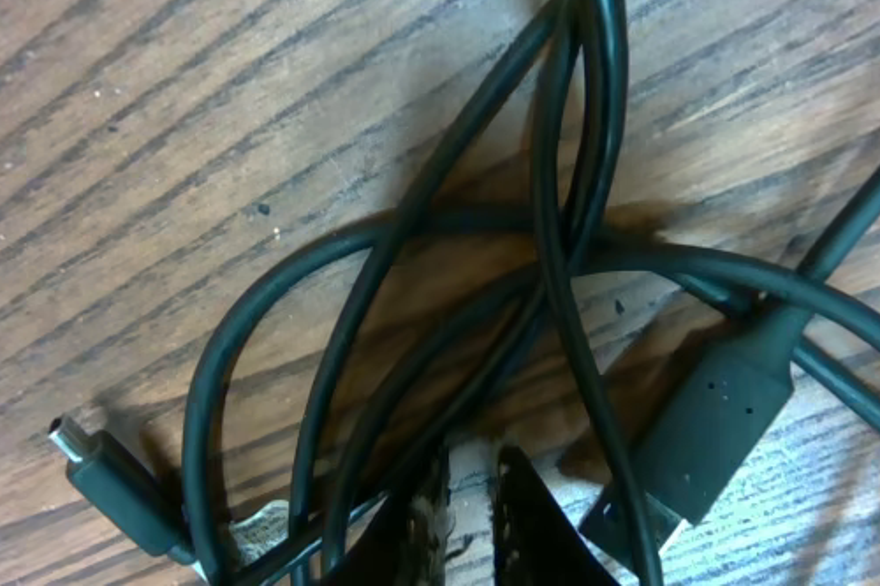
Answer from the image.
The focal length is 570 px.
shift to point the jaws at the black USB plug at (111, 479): left by 0.060 meters; down by 0.000 meters
